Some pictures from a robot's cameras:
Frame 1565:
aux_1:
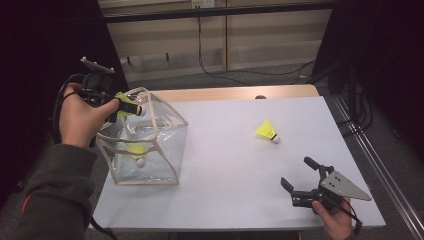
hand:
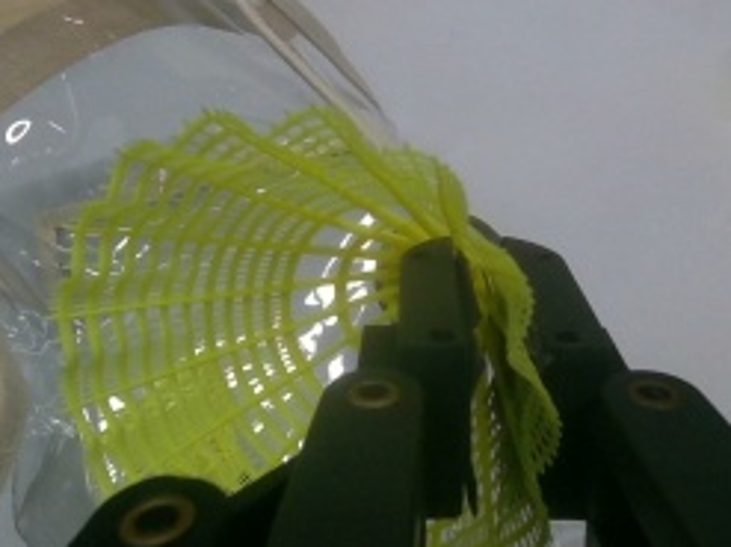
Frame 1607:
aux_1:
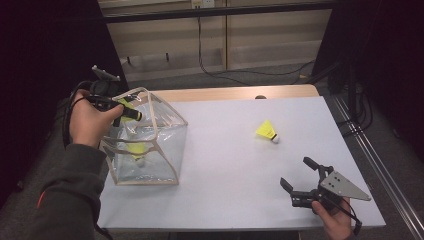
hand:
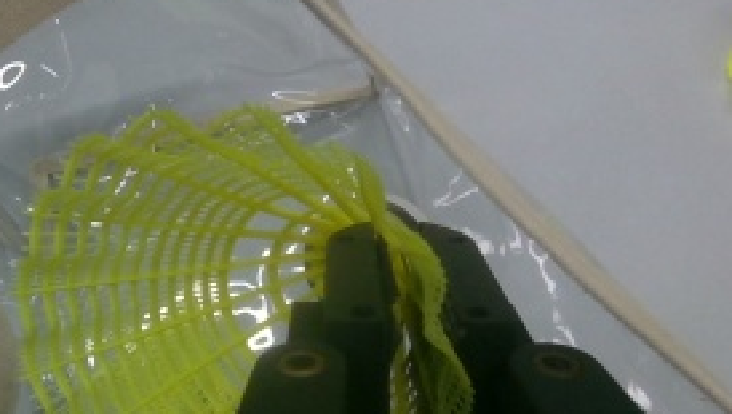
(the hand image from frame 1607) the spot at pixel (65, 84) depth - 12.6 in.
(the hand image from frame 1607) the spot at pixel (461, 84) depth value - 15.1 in.
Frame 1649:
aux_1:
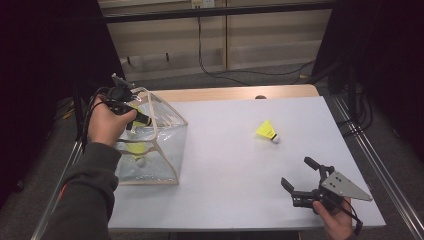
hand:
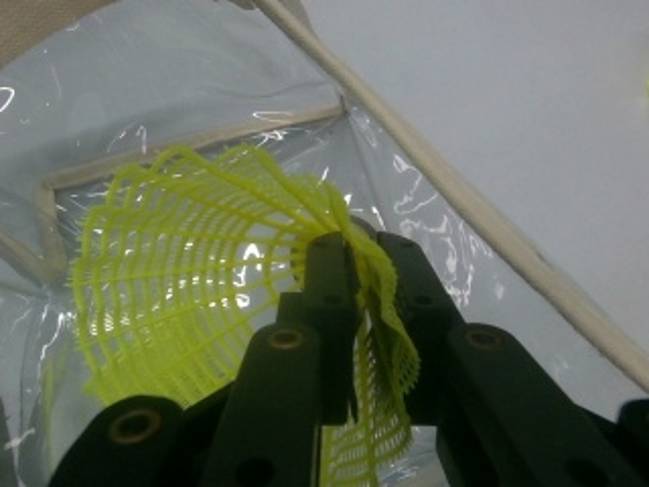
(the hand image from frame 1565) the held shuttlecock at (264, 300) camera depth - 6.6 in.
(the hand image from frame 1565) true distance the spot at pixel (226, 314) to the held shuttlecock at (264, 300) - 0.4 in.
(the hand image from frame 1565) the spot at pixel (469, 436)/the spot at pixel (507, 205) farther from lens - The spot at pixel (507, 205).
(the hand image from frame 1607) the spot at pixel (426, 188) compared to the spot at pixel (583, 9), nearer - The spot at pixel (426, 188).
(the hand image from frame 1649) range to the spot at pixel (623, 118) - 14.1 in.
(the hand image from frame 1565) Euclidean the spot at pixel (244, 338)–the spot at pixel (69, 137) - 10.0 in.
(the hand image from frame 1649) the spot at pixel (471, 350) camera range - 2.7 in.
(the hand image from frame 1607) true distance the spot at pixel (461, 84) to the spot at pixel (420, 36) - 1.6 in.
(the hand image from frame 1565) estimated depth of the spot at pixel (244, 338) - 6.6 in.
